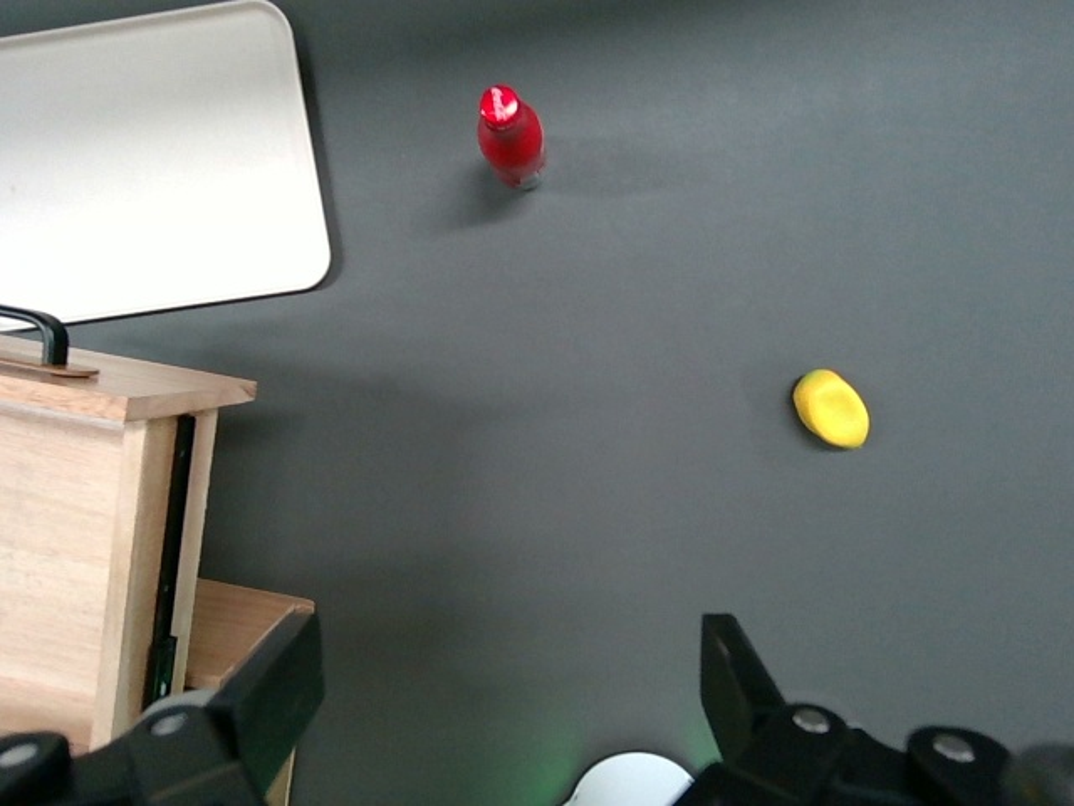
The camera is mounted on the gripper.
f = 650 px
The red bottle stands 18.7 cm high.
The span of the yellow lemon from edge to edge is 5.3 cm.
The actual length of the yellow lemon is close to 8.3 cm.
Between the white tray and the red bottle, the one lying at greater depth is the white tray.
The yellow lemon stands 4.6 cm high.
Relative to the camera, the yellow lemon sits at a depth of 60.4 cm.
